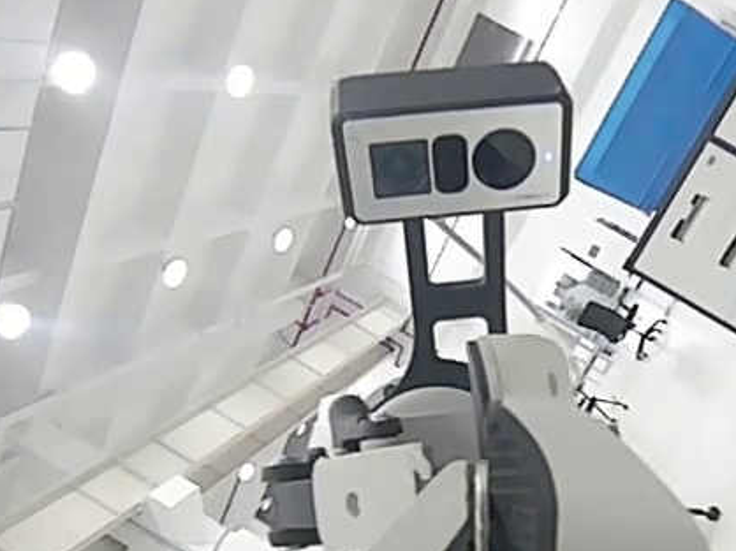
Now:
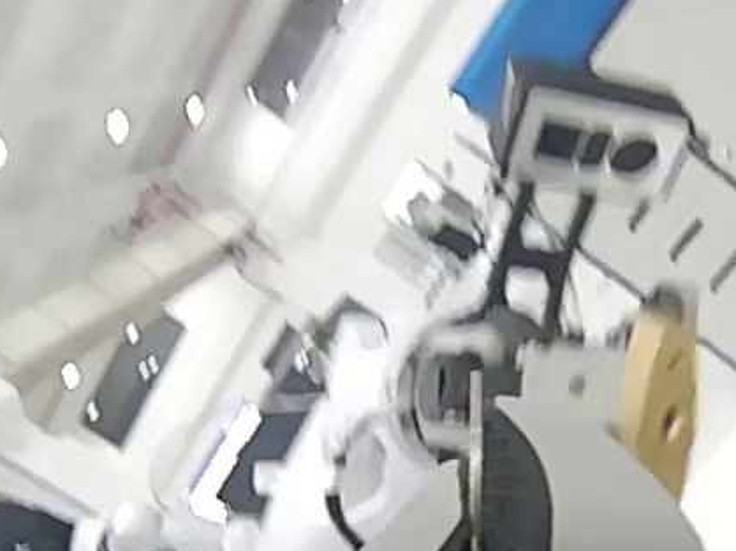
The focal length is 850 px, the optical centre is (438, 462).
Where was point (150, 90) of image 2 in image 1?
[311, 205]
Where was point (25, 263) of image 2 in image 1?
[203, 372]
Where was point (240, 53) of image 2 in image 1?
hidden
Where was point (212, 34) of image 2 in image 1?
hidden
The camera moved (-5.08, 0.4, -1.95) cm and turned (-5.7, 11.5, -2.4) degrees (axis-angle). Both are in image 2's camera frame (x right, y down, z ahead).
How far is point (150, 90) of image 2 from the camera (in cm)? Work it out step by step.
Match in image 1: (311, 205)
Lens distortion: too large to triangulate
Depth: about 536.5 cm
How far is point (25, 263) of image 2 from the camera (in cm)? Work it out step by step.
Match in image 1: (203, 372)
Lens distortion: too large to triangulate
Depth: about 525.4 cm
